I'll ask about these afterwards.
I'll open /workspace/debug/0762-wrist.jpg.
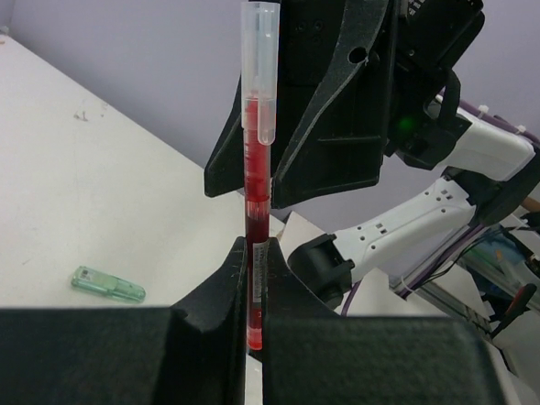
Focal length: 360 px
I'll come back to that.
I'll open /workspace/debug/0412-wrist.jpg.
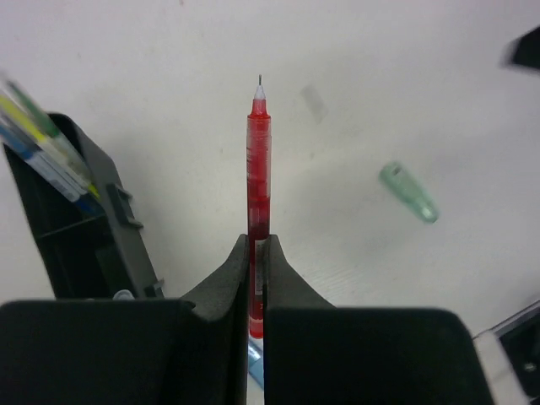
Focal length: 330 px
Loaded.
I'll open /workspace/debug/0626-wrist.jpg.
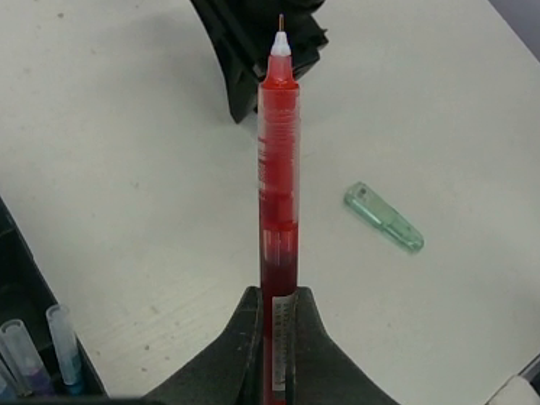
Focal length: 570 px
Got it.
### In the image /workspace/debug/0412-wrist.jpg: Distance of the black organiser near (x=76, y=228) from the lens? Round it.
Close to 9 inches.

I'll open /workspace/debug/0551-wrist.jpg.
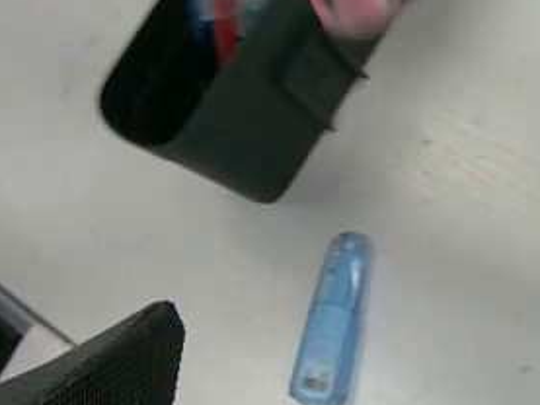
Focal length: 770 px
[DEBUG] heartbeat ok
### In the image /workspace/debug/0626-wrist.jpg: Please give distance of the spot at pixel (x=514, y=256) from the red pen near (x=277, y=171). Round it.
That's roughly 19 inches.

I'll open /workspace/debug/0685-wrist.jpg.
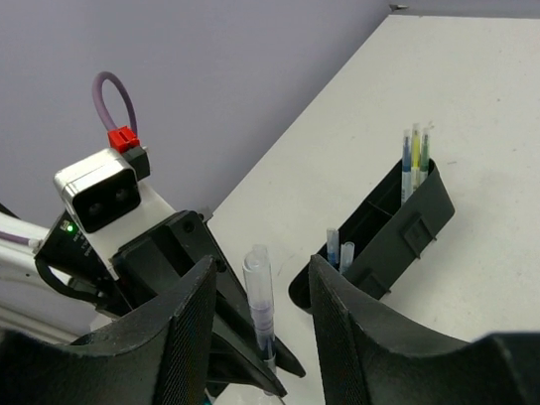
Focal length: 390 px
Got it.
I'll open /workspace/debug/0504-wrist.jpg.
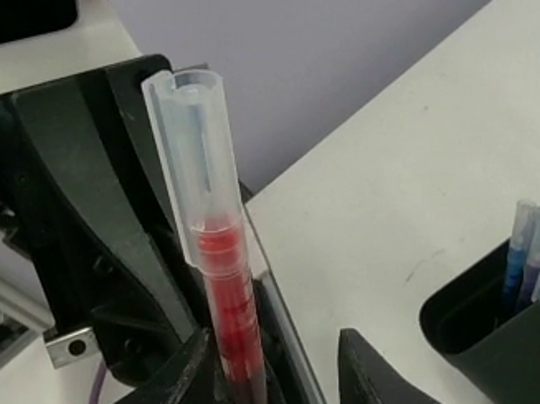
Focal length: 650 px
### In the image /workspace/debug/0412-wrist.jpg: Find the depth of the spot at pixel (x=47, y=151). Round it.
That's 10 inches.

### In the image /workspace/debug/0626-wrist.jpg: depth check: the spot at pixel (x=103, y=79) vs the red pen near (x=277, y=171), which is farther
I'd go with the spot at pixel (x=103, y=79).

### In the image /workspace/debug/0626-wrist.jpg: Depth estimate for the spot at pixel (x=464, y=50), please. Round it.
That's 27 inches.

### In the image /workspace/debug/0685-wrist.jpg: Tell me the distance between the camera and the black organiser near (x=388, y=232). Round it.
I'd estimate 18 inches.

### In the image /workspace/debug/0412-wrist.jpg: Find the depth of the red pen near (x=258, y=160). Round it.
I'd estimate 5 inches.

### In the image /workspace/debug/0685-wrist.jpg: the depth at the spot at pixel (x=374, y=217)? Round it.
Maybe 20 inches.

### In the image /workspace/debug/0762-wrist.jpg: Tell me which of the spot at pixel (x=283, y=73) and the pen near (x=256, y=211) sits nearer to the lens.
the pen near (x=256, y=211)

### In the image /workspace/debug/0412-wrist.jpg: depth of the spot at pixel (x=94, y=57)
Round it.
14 inches, roughly.

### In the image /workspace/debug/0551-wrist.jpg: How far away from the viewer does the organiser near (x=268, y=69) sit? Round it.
The camera is 14 inches from the organiser near (x=268, y=69).

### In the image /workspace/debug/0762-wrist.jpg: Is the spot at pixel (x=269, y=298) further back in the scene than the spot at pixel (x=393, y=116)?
No

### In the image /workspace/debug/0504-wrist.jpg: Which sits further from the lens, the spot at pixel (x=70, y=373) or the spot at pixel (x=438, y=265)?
The spot at pixel (x=70, y=373) is further away.

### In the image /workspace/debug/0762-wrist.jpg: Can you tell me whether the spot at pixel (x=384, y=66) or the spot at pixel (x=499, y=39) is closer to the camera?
Looks like the spot at pixel (x=384, y=66).

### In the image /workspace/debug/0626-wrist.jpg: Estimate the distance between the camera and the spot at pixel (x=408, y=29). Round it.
I'd say 26 inches.

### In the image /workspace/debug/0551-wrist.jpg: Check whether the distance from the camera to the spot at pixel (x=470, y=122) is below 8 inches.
No

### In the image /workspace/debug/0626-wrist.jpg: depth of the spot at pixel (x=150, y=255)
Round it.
It's roughly 17 inches from the lens.

